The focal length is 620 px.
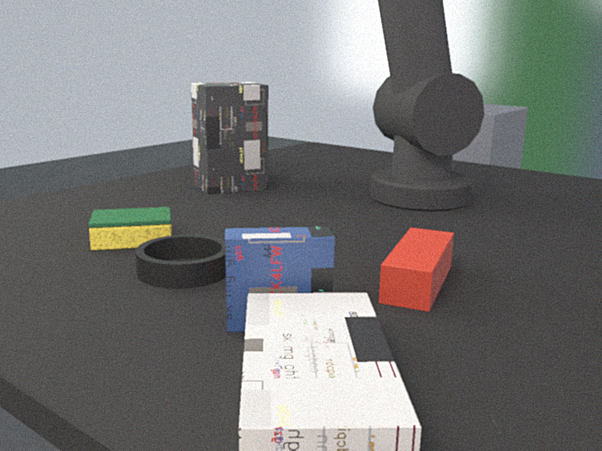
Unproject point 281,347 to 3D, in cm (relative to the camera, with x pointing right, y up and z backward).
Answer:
(-1.2, -7.6, -38.6)

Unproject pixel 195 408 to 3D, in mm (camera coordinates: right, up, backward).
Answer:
(-65, -114, -385)

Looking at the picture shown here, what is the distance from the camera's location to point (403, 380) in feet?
1.387

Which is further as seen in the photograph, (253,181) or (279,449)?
(253,181)

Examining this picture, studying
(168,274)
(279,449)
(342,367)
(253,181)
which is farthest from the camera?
(253,181)

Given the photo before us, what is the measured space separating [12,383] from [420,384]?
0.892 ft

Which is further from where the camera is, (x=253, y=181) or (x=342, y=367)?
(x=253, y=181)

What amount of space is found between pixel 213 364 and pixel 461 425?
17.1 cm

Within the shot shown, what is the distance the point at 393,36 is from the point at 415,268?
1.320 feet

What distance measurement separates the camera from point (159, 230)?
2.217 ft

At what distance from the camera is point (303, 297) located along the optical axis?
462 millimetres

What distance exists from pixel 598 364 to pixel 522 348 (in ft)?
0.169

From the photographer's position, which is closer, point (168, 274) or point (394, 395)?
point (394, 395)

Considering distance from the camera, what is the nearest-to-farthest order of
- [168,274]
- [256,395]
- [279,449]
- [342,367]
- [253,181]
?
[279,449]
[256,395]
[342,367]
[168,274]
[253,181]

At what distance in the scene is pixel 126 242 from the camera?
671mm

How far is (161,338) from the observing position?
1.555 ft

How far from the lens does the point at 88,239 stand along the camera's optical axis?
70.6 centimetres

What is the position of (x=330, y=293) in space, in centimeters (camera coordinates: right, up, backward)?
(2.2, -5.2, -47.0)

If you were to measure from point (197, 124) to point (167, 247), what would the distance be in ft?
1.114

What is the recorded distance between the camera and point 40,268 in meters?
0.615

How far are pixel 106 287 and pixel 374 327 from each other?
0.276m

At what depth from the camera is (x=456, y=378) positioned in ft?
1.403

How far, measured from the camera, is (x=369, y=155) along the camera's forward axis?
126.3cm
